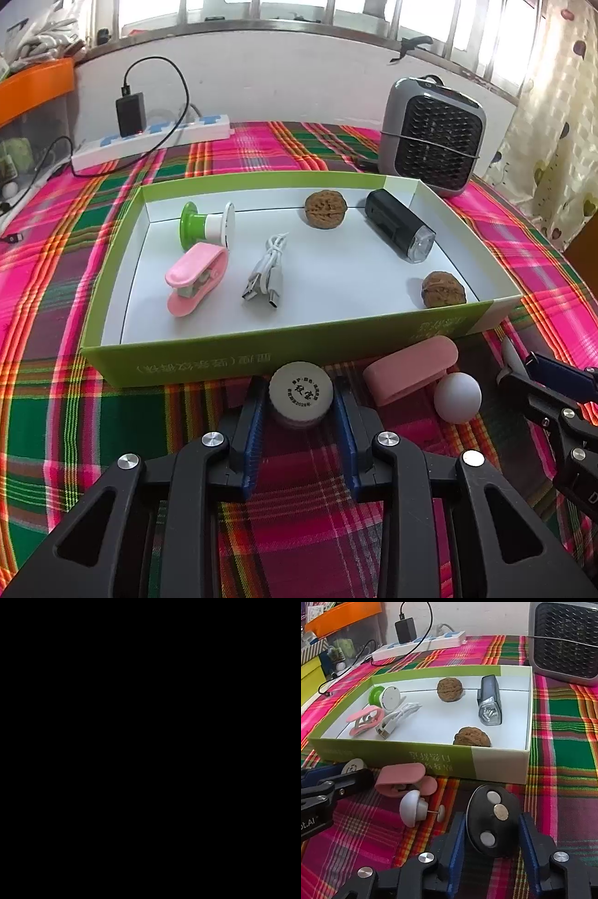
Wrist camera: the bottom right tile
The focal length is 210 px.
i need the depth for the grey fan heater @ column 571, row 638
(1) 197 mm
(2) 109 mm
1

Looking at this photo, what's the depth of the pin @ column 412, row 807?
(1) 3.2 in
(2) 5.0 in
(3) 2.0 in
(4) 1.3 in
2

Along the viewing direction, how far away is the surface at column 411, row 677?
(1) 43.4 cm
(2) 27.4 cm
2

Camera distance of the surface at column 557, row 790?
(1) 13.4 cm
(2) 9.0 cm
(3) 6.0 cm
1

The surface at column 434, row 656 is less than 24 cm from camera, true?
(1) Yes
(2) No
2

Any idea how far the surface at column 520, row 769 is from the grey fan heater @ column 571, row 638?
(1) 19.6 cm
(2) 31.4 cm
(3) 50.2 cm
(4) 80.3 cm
1

